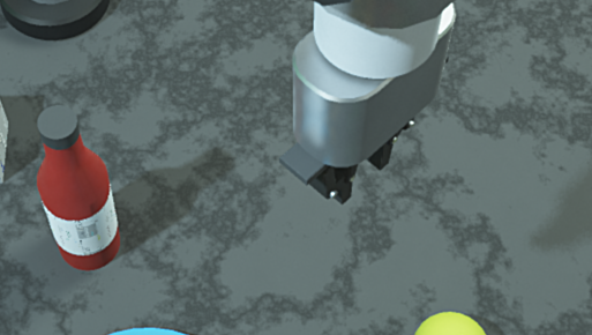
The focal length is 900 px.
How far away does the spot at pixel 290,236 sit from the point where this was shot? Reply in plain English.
The spot at pixel 290,236 sits about 902mm away.
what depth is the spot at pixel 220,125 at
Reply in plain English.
Around 955mm.
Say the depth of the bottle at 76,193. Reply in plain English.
Its depth is about 732mm.
